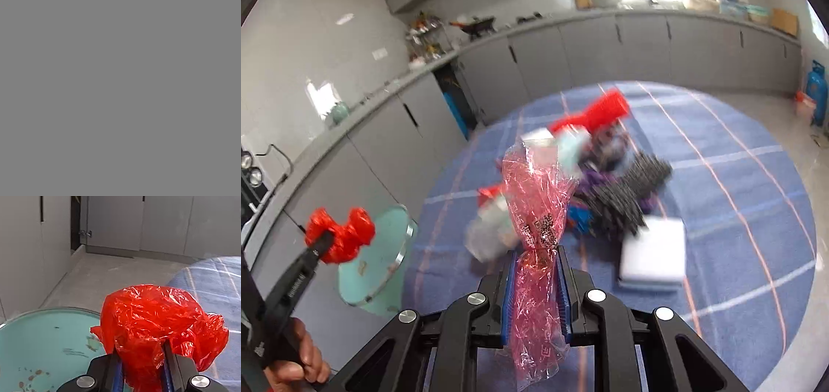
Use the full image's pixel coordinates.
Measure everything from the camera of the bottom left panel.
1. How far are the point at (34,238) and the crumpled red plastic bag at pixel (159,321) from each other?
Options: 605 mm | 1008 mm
1008 mm
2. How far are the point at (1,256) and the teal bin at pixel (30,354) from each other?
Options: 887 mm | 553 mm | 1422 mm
553 mm
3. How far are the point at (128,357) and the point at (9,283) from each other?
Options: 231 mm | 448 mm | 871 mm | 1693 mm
871 mm
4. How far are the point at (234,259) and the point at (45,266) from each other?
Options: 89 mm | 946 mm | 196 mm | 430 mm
946 mm
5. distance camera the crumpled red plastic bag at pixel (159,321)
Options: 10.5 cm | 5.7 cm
10.5 cm
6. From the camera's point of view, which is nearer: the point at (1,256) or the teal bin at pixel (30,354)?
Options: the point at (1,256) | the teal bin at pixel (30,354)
the teal bin at pixel (30,354)
